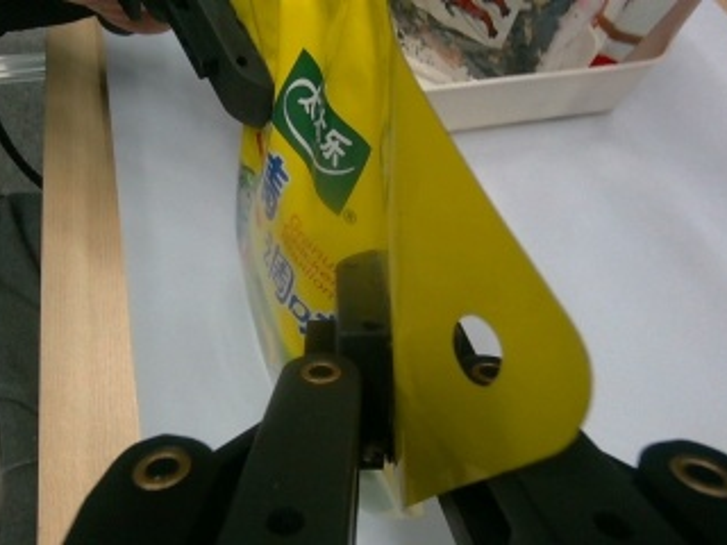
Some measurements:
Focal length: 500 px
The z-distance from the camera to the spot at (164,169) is 11.5 in.
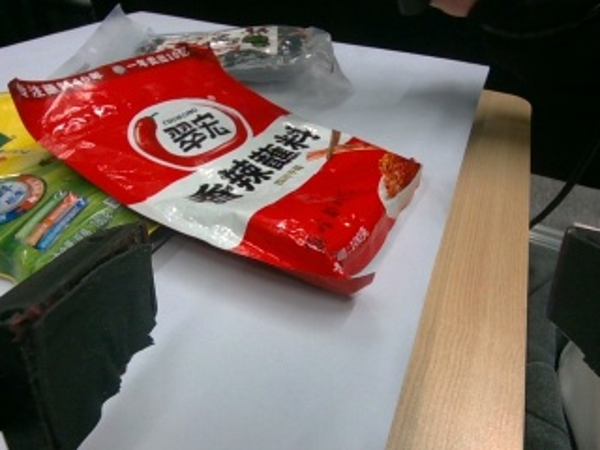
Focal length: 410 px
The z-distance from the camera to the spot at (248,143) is 10.4 in.
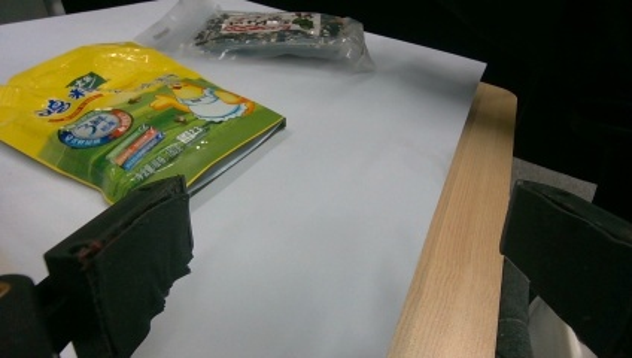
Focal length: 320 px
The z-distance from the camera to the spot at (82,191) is 7.4 in.
